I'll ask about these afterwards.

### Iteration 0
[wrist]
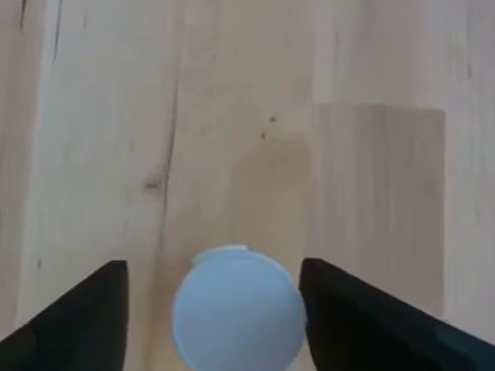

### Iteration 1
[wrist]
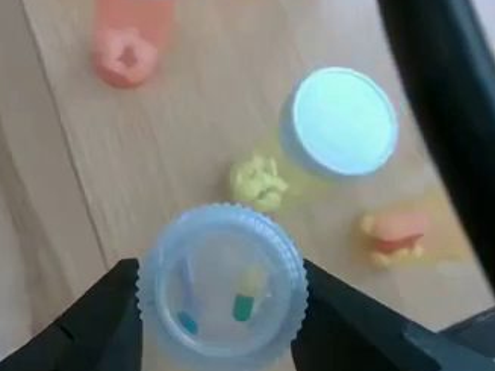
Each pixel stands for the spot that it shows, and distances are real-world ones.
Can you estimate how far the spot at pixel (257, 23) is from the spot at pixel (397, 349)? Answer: 5.8 in
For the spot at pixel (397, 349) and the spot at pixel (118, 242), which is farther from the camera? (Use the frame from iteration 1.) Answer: the spot at pixel (118, 242)
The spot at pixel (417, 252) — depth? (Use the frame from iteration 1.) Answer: 7.0 in
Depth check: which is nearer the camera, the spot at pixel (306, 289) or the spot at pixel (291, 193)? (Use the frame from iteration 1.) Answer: the spot at pixel (306, 289)
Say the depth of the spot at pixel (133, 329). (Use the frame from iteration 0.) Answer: 5.8 in
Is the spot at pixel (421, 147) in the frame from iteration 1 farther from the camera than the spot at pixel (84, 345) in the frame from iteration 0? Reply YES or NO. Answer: YES
